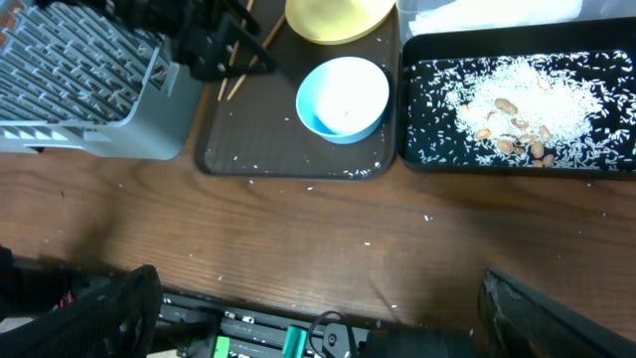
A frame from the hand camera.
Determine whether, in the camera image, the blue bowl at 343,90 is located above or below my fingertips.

Above.

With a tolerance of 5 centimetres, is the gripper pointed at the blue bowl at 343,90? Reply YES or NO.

YES.

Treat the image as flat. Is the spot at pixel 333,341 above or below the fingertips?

Below.

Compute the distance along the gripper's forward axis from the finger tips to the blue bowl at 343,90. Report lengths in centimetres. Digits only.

39.0

